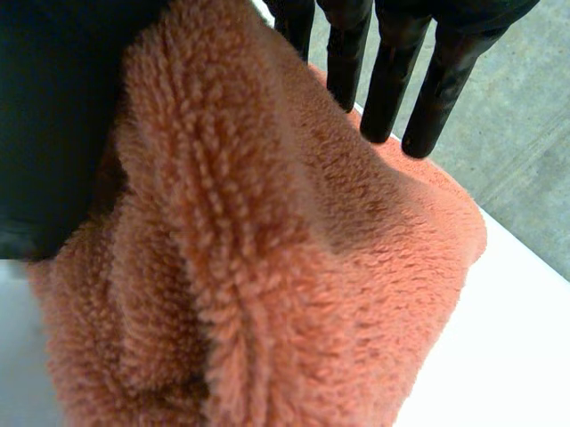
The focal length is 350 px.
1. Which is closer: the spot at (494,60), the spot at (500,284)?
The spot at (500,284)
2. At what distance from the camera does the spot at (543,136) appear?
50.8 centimetres
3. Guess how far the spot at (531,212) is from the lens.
52.0 centimetres
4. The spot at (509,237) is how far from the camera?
49.6 centimetres
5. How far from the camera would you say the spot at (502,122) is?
54.2 centimetres
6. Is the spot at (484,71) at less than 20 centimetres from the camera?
Nope
